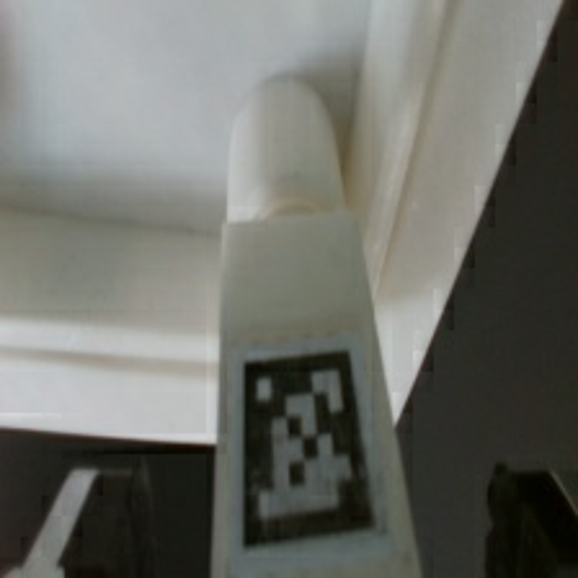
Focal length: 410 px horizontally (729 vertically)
Depth order question: does the spot at pixel (3, 225) come after the black-and-white square tag going away from the camera? (Y/N)
=> Y
What depth would a depth sensor at the camera report for the spot at pixel (58, 83) (cm)? Just the number.
=> 10.7
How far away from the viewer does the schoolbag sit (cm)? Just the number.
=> Can't see any schoolbag
